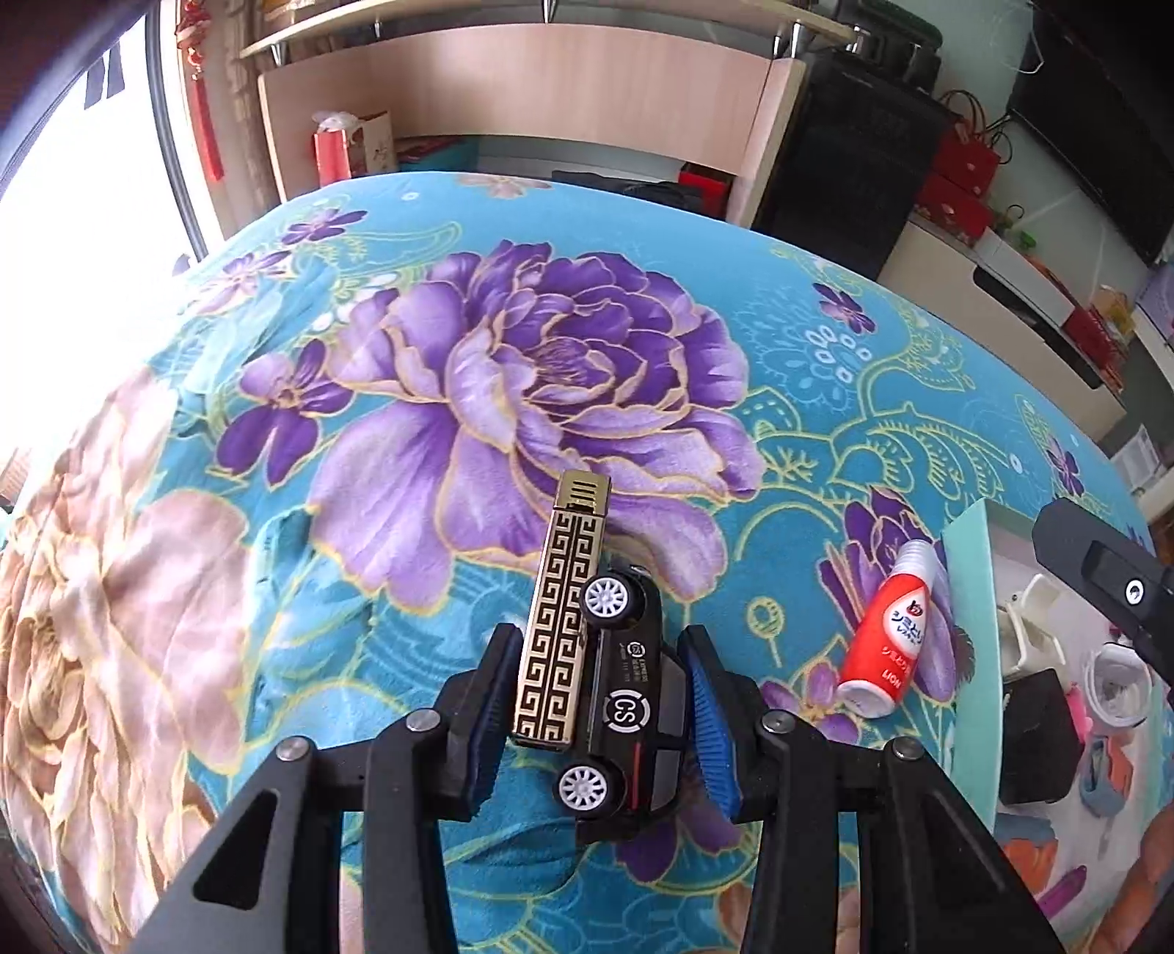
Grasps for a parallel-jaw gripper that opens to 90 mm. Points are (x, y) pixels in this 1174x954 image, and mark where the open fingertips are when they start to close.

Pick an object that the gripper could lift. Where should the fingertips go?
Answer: [[845, 583], [927, 646]]

